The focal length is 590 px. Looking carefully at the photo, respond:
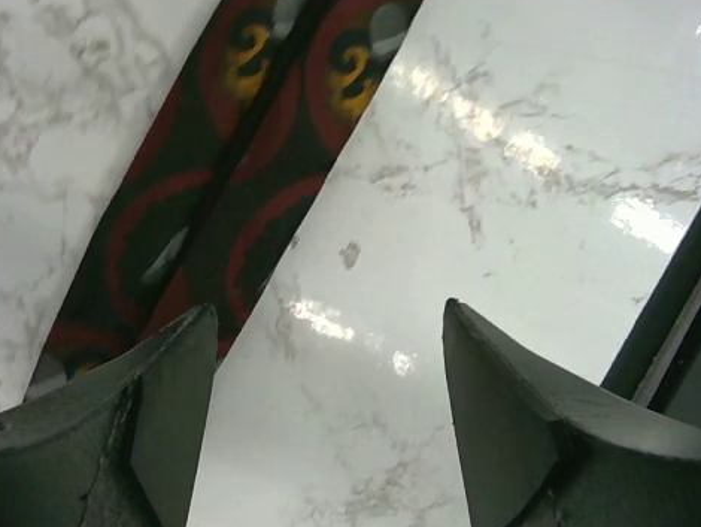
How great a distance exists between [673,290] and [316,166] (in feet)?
0.606

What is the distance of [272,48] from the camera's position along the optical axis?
0.208 metres

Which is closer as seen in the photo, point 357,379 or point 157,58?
point 157,58

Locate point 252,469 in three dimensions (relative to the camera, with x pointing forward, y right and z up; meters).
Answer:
(0.246, -0.041, -0.086)

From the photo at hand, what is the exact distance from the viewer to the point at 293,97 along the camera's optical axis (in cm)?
20.3

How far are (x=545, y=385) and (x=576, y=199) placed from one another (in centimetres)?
18.2

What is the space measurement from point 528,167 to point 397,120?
0.062 meters

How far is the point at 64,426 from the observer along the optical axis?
2.96 inches

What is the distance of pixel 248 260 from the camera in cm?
21.5

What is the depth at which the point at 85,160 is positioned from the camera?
0.206m

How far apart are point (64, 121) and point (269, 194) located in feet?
0.251

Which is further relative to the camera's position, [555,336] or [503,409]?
[555,336]

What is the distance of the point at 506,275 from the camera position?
0.840 feet

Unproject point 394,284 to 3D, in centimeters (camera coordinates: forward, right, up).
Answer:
(24.4, 1.8, -0.9)

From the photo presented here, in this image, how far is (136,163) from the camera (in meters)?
0.205

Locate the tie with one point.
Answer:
(252, 109)

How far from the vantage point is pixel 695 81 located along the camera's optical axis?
10.22 inches
